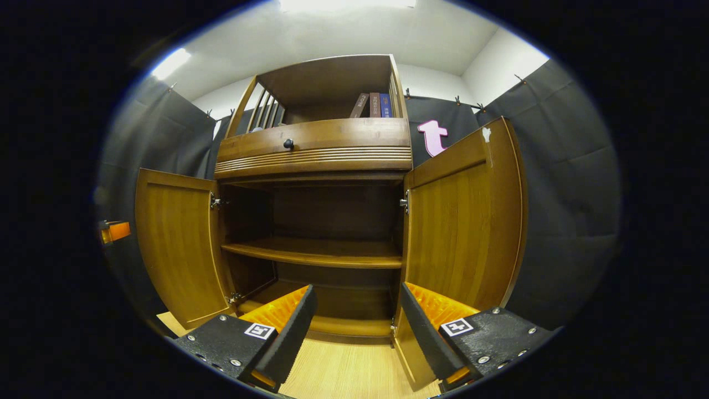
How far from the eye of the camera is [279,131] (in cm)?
34.0

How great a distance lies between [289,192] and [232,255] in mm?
367

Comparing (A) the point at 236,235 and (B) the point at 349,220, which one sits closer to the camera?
(A) the point at 236,235

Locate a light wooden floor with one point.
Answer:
(349, 371)

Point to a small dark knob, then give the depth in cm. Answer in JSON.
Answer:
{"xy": [288, 144], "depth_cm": 32.1}

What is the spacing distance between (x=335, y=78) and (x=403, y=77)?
1107 millimetres

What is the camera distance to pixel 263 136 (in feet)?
1.127

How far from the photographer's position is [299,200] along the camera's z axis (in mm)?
694

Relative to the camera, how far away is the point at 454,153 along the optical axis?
15.7 cm

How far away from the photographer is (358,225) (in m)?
0.680

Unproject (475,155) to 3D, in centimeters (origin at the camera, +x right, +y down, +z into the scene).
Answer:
(10.4, -4.8, 12.3)

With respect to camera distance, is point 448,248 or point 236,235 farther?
point 236,235

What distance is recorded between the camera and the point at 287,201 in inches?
27.33

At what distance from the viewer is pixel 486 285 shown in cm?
10.4

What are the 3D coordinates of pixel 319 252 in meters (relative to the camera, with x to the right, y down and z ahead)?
(-0.094, 0.146, 0.445)

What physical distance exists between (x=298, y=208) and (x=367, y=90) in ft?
2.014

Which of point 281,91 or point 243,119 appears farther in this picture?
point 243,119

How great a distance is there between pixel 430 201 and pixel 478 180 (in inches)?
4.15

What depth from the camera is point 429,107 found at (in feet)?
2.719
